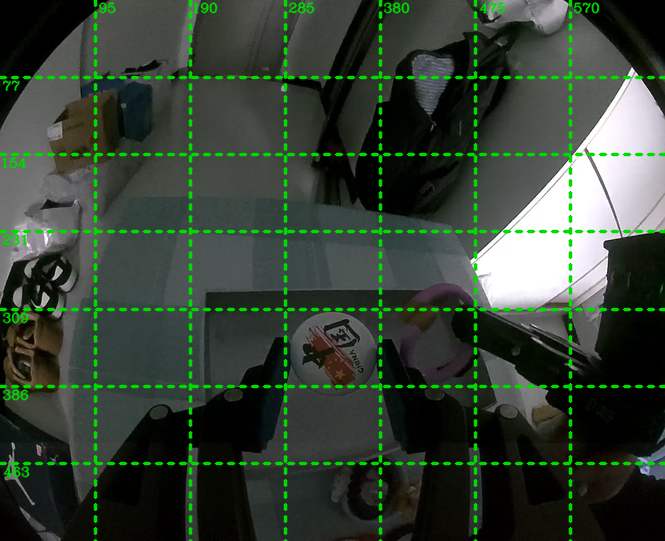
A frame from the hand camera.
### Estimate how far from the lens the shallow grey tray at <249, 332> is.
The shallow grey tray at <249, 332> appears at a camera distance of 0.161m.

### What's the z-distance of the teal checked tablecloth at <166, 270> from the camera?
The range from the camera to the teal checked tablecloth at <166, 270> is 0.172m.

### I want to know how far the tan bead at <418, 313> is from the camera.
The tan bead at <418, 313> lies at roughly 0.110m from the camera.

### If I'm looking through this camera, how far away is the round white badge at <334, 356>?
The round white badge at <334, 356> sits 0.109m from the camera.

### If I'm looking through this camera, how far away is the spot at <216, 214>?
Seen from the camera, the spot at <216, 214> lies at a depth of 0.217m.

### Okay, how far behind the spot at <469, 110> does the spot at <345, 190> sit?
Along the optical axis, the spot at <345, 190> is offset behind the spot at <469, 110> by 0.660m.

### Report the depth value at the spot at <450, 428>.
The picture puts the spot at <450, 428> at a depth of 0.057m.

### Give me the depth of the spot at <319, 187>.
The camera is separated from the spot at <319, 187> by 0.918m.

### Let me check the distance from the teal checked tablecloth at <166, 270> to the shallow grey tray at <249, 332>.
The teal checked tablecloth at <166, 270> and the shallow grey tray at <249, 332> are 0.087m apart.

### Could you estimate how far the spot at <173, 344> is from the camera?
The distance from the camera to the spot at <173, 344> is 0.147m.

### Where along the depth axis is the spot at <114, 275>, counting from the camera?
The range from the camera to the spot at <114, 275> is 0.150m.

